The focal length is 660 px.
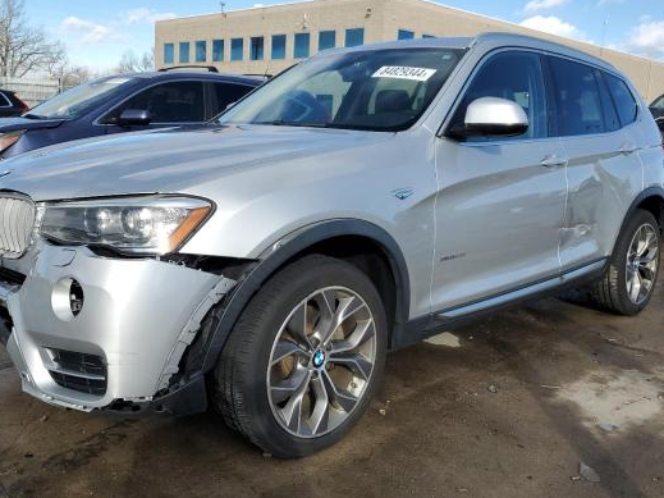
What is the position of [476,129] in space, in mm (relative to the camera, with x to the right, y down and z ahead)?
(661, -545, 3003)

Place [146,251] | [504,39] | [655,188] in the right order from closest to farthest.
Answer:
[146,251] → [504,39] → [655,188]

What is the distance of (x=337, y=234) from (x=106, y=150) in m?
1.10

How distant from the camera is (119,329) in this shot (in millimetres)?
2142

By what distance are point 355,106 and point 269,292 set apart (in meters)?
1.38

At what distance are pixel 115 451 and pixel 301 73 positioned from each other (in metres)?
2.46

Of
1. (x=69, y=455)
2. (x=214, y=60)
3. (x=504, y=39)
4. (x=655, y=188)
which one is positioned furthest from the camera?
(x=214, y=60)

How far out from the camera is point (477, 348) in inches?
164

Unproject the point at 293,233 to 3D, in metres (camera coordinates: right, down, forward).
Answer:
(-0.14, -0.06, 2.43)

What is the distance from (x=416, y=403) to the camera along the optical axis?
3.33m

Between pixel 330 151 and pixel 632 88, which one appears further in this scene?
pixel 632 88

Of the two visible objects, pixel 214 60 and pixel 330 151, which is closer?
pixel 330 151

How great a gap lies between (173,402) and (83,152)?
122 cm

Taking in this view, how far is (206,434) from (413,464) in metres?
0.91

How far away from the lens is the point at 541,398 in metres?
3.47

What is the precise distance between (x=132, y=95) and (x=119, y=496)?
4.33 metres

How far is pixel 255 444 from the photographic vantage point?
2577mm

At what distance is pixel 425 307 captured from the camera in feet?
10.1

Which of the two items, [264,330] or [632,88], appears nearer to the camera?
[264,330]

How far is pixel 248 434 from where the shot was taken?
8.20 feet

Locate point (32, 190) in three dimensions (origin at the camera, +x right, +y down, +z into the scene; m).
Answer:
(-1.14, -0.22, 2.46)

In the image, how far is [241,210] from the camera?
231 cm

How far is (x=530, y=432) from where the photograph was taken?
3.10 m
